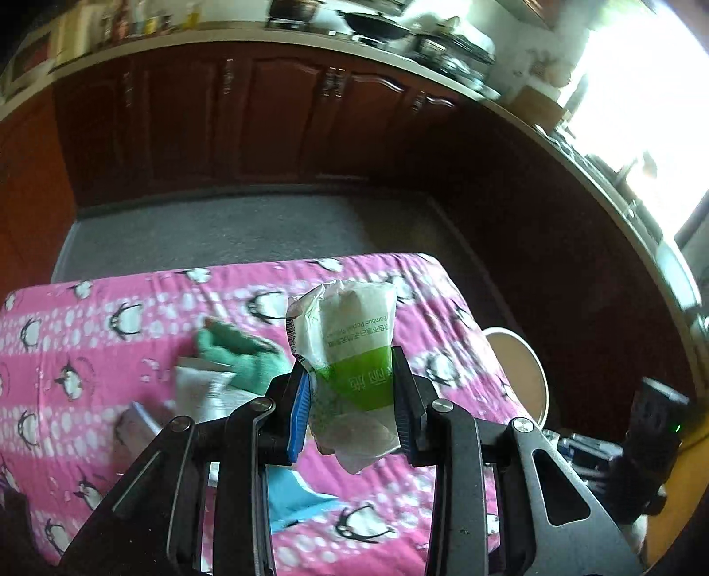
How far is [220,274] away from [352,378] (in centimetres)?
29.4

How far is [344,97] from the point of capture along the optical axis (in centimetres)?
93.3

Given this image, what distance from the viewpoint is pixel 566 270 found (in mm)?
893

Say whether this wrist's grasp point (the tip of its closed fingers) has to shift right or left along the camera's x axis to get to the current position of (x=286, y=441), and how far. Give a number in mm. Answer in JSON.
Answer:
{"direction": "left", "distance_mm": 18}

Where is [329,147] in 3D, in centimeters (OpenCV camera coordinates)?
(-9.9, -65.7, 113.8)

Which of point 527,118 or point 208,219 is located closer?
point 208,219

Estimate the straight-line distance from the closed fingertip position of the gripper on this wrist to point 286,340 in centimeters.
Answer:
19.8

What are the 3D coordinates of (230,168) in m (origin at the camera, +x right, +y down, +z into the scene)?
(-0.530, -0.537, 1.032)

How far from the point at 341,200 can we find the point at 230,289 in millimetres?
1173

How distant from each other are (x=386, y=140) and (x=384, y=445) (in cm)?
136.2

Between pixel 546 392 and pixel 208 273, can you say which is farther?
pixel 546 392

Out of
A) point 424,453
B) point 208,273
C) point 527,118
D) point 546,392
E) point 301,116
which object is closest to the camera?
point 424,453

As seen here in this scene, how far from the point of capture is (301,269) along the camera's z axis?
1.248 feet

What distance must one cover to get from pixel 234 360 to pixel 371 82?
116.4 centimetres

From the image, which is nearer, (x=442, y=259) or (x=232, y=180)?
(x=232, y=180)

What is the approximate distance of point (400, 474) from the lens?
25.0 centimetres

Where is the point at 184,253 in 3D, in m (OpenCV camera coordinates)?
(-0.655, -0.145, 0.926)

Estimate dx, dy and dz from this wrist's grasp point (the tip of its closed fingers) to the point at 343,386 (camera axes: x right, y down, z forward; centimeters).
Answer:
(-0.3, 0.3, -2.8)

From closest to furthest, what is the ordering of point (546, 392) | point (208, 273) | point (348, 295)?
point (348, 295) < point (208, 273) < point (546, 392)

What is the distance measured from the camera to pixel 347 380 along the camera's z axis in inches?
4.04

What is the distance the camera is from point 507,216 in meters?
1.144

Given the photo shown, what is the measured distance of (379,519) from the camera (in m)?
0.211

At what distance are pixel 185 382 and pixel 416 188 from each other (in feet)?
5.318

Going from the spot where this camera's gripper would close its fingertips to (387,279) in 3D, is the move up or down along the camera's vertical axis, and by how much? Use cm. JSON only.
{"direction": "up", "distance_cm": 5.2}

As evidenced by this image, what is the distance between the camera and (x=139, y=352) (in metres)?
0.239

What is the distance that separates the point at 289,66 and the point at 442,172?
3.517 ft

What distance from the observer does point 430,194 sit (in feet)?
5.280
